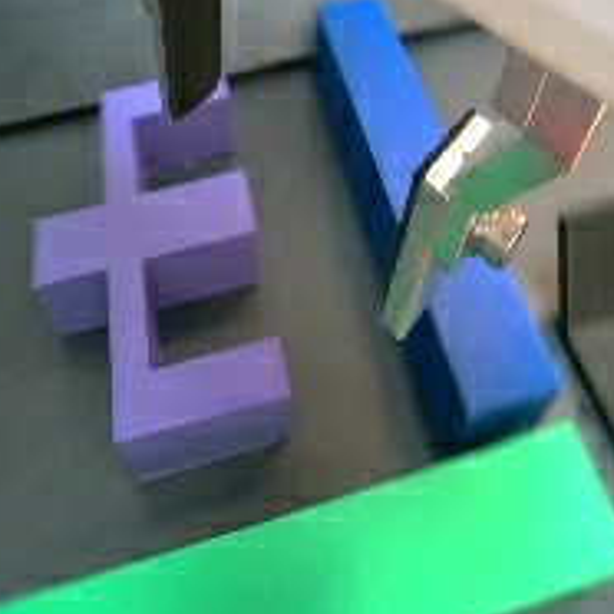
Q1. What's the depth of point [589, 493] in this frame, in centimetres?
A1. 17.9 centimetres.

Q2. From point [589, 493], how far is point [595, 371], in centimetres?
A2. 6.9 centimetres.

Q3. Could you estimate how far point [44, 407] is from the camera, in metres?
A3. 0.220 metres.

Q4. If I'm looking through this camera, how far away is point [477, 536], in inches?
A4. 6.7 inches.

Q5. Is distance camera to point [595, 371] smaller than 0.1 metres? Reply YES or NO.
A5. NO.

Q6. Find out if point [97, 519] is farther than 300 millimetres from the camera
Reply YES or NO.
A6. NO.

